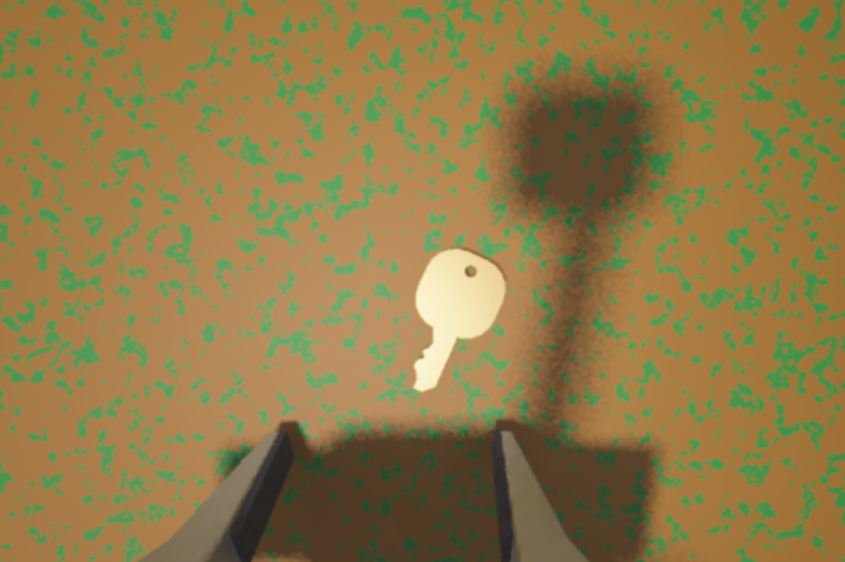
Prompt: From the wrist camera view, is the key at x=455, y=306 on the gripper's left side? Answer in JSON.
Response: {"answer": false}

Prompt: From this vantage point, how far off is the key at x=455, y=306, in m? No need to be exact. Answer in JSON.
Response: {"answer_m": 0.13}

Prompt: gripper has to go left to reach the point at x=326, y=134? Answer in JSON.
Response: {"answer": true}

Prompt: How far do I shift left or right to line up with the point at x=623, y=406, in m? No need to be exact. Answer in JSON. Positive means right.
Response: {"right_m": 0.07}

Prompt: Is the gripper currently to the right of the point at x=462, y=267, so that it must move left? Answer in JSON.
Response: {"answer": false}

